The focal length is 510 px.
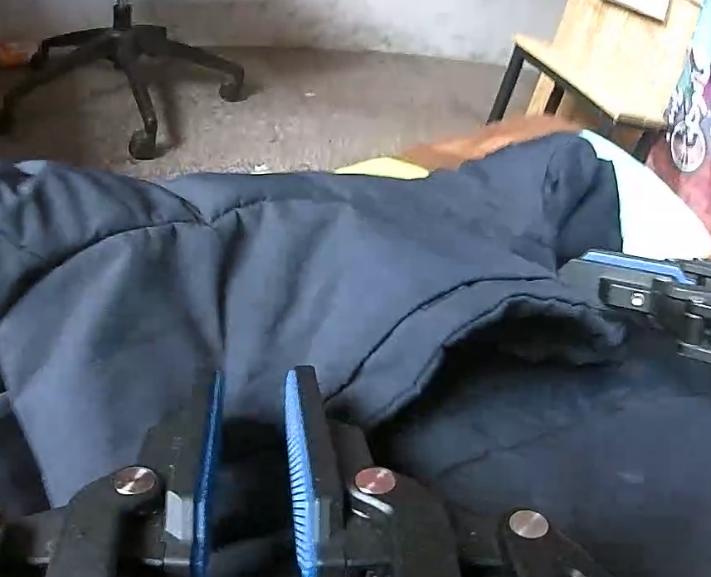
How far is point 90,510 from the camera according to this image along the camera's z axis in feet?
0.204

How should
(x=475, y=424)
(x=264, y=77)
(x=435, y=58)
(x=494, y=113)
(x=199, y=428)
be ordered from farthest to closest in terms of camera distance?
(x=435, y=58) > (x=264, y=77) > (x=494, y=113) > (x=475, y=424) > (x=199, y=428)

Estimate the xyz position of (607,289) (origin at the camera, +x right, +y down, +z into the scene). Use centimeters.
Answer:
(11.2, 0.2, 20.5)

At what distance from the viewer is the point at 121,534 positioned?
60mm

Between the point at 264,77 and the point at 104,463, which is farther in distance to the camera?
the point at 264,77

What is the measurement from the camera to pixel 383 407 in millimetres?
122

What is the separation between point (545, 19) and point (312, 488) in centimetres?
248.8

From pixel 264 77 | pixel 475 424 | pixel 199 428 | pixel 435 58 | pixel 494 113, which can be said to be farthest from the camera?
pixel 435 58

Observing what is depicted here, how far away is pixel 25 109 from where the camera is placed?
1029 millimetres

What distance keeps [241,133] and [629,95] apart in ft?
3.099

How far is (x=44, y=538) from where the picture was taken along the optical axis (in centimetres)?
5.9

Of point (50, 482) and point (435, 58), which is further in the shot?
point (435, 58)

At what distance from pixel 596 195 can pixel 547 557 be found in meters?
0.298

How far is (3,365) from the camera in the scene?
0.353 feet

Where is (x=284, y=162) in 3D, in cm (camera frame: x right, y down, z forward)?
(-16.3, -29.8, 117.3)

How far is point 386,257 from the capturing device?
0.145m

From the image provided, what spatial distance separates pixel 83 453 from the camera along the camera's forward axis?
0.100 m

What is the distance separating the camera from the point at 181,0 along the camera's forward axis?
1.353 m

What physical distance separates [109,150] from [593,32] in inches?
50.19

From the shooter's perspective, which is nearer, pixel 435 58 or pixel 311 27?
pixel 311 27

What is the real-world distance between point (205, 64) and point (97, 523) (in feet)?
4.488

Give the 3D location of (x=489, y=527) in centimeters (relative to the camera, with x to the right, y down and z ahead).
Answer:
(2.3, 3.9, 7.5)

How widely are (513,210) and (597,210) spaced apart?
0.305ft
